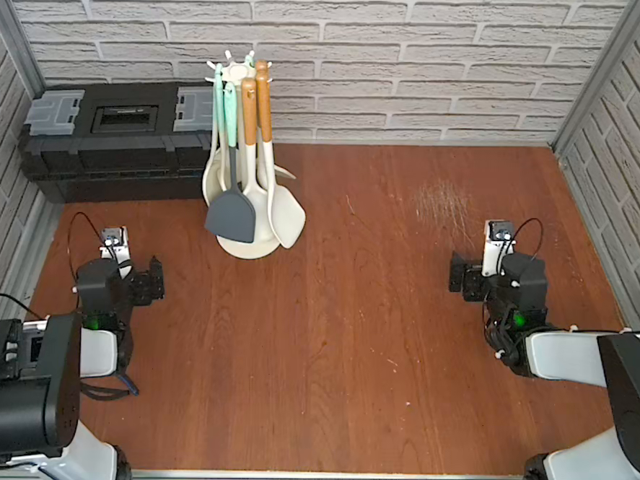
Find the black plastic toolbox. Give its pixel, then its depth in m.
(79, 143), 0.985 m
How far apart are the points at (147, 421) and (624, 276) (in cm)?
94.3
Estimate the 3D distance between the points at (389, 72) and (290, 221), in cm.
41.2
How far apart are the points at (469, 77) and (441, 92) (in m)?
0.066
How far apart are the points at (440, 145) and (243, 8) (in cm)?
57.5
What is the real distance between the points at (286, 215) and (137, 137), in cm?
32.2
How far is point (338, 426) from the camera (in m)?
0.834
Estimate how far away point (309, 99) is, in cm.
118.1
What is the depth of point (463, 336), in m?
0.933
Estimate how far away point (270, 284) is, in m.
0.993
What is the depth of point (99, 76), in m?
1.130
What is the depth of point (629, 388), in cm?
48.0
